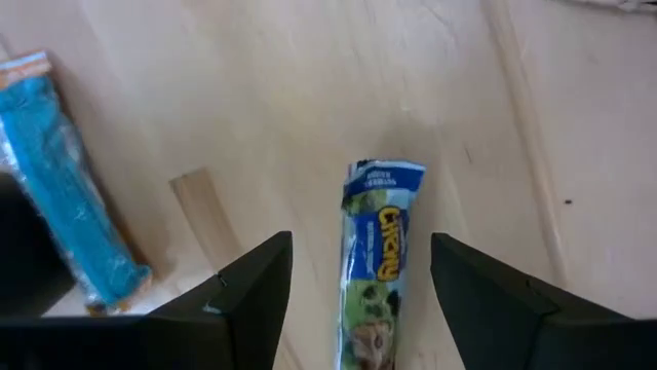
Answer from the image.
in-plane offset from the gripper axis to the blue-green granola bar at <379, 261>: 0.9 cm to the right; 1.9 cm down
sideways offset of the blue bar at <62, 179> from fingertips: 13.6 cm to the left
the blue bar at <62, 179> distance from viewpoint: 15.3 cm
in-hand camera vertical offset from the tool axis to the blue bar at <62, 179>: 0.7 cm up
